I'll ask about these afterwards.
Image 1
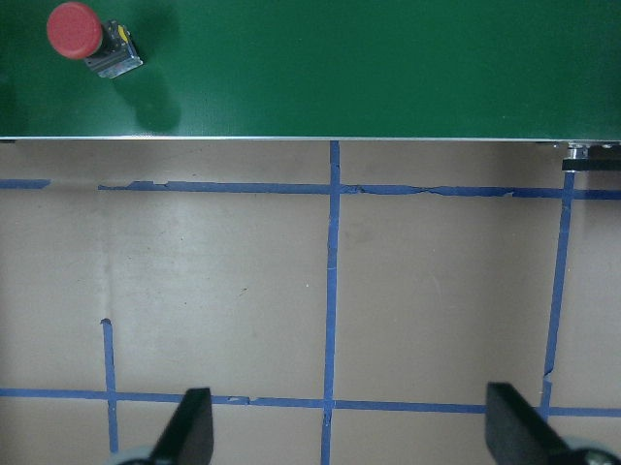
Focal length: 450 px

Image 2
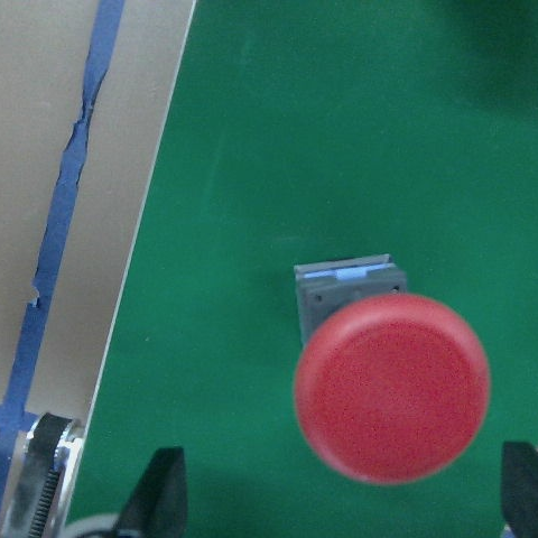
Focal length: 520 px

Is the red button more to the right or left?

right

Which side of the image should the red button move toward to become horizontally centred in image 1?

right

